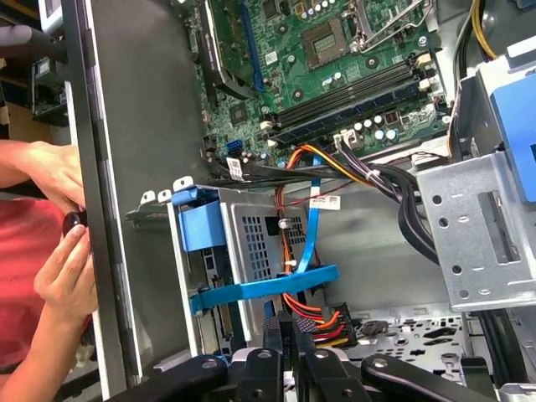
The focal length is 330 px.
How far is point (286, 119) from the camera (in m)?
0.332
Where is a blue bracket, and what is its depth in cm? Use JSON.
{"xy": [296, 282], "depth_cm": 19.6}
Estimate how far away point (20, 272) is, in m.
0.655
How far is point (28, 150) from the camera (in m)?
0.525
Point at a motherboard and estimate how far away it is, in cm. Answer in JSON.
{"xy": [295, 73], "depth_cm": 33.8}
